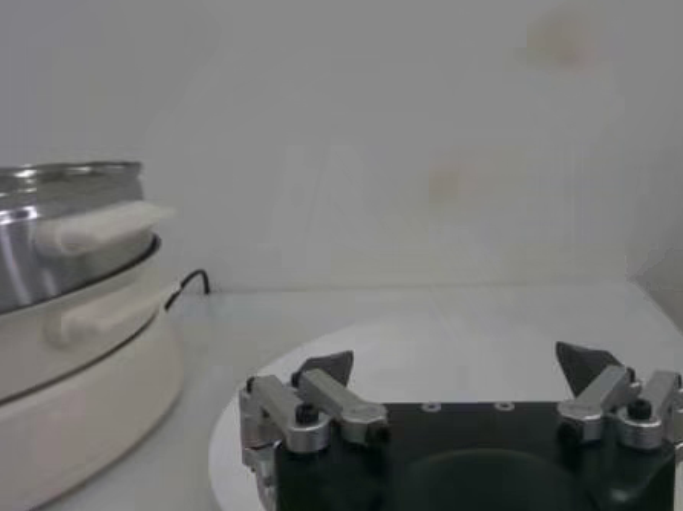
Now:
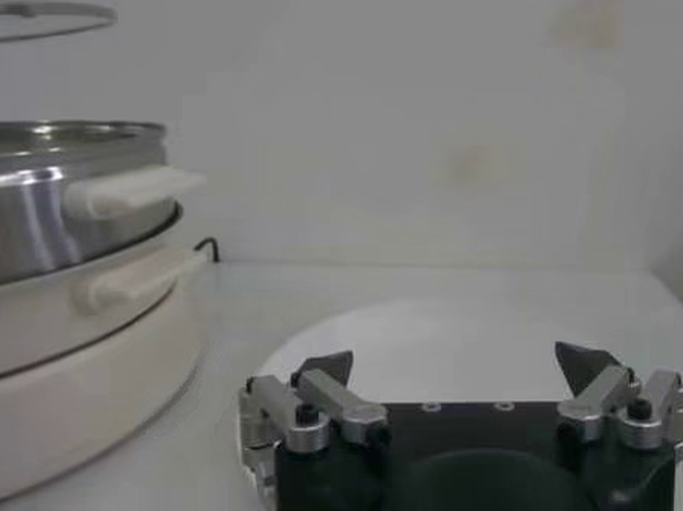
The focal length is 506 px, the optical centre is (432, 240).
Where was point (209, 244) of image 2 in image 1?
[198, 276]
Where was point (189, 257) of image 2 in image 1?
[162, 288]
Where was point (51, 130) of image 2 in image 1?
[33, 174]
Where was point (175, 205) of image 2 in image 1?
[153, 238]
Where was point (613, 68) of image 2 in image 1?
[580, 83]
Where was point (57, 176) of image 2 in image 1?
[33, 215]
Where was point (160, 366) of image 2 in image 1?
[140, 395]
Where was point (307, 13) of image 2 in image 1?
[282, 48]
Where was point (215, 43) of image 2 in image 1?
[196, 81]
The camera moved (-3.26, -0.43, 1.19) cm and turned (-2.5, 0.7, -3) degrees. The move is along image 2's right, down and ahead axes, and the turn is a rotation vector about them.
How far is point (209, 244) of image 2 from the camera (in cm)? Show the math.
Match in image 1: (198, 276)
Lens distortion: small
Corrected for the turn = (198, 276) rotated by (2.5, -0.7, 3) degrees = (190, 242)
Shift in x = 190 − 209 = -19 px
Pixels from centre = 190 − 432 = -242 px
Depth = (focal length × move right − pixels from centre × move ahead) ÷ shift = (506 × (-3.26) − (-242) × 1.19) ÷ (-19) = (-1649.56 − (-287.98)) ÷ (-19) = -1361.58 ÷ (-19) = 71.7 cm
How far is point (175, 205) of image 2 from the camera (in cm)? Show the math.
Match in image 1: (153, 238)
Lens distortion: small
Corrected for the turn = (153, 238) rotated by (2.5, -0.7, 3) degrees = (145, 201)
Shift in x = 145 − 175 = -30 px
Pixels from centre = 145 − 432 = -287 px
Depth = (focal length × move right − pixels from centre × move ahead) ÷ shift = (506 × (-3.26) − (-287) × 1.19) ÷ (-30) = (-1649.56 − (-341.53)) ÷ (-30) = -1308.03 ÷ (-30) = 43.6 cm
